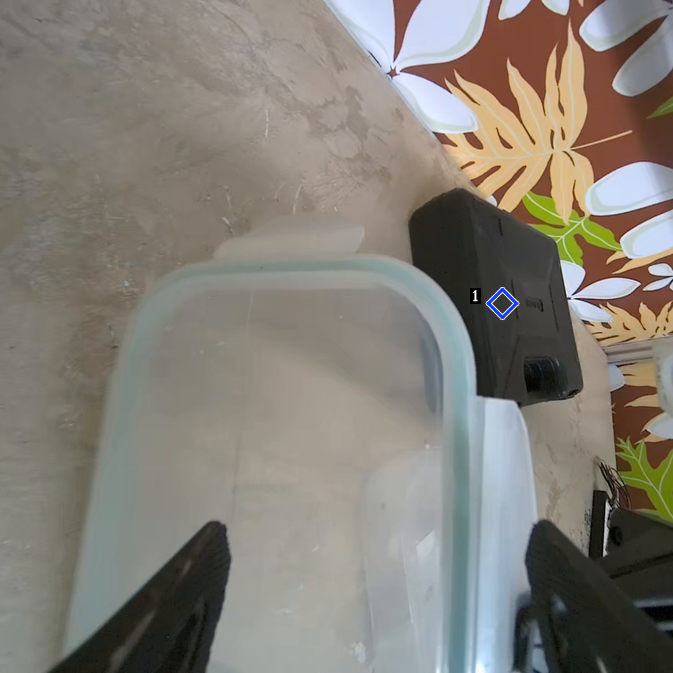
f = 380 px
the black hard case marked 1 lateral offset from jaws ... 4.1 inches to the right.
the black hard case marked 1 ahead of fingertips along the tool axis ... 9.8 inches.
